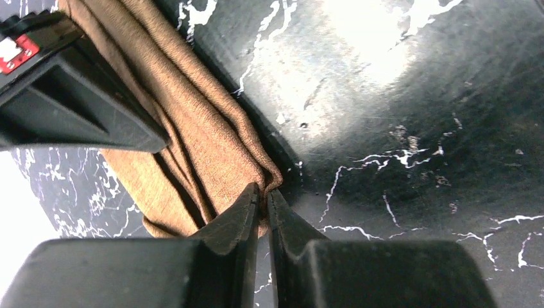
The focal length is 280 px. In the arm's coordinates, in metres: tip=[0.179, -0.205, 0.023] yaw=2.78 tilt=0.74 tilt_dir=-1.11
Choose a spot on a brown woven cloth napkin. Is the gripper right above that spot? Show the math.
Brown woven cloth napkin: pixel (186, 182)
Going straight down, the gripper lands at: (274, 180)
Error right in the image ≈ -0.069 m
Error up in the image ≈ -0.019 m
Image right, in the arm's axes = (cos(yaw), sin(yaw)) = (cos(2.78), sin(2.78)) = (-0.935, 0.354)
Image up, in the arm's axes = (-sin(yaw), cos(yaw)) = (-0.354, -0.935)
Move = error right · image right + error up · image up = -0.069 · (-0.935, 0.354) + (-0.019) · (-0.354, -0.935) = (0.071, -0.007) m
Target = tip + move = (0.179, -0.205) + (0.071, -0.007) = (0.250, -0.212) m
Length of the move = √(0.071² + (-0.007)²) = 0.071 m
Lined up (within 0.02 m)? 0.071 ≥ 0.02, so no
